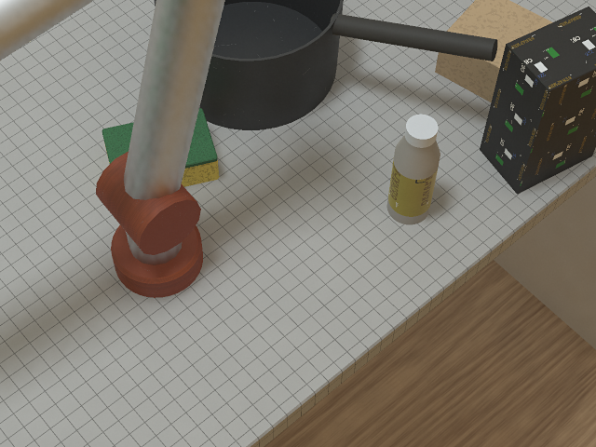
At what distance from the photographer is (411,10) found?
4.165ft

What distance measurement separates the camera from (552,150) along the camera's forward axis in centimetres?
108.7

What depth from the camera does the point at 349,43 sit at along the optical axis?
1240 millimetres

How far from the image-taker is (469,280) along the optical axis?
200.1 centimetres

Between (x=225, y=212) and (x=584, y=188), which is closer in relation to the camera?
(x=225, y=212)

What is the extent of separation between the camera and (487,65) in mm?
1153

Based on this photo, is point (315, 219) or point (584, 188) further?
point (584, 188)

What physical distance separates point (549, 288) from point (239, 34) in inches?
36.42

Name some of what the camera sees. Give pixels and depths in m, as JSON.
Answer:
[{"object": "pot", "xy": [304, 68], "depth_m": 1.109}]

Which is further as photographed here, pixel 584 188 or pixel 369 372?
pixel 369 372

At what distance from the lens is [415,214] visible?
1087mm

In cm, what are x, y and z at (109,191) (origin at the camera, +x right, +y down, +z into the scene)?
(-17.1, -2.9, 97.0)

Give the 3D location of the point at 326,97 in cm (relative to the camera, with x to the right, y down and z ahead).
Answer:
(3.2, -14.1, 119.5)

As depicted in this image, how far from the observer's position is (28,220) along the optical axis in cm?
110.0

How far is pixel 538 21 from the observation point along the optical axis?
1.181 metres

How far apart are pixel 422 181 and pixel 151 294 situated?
0.285 metres

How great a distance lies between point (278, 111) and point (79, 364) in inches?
13.48

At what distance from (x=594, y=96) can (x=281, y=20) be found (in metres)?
0.389
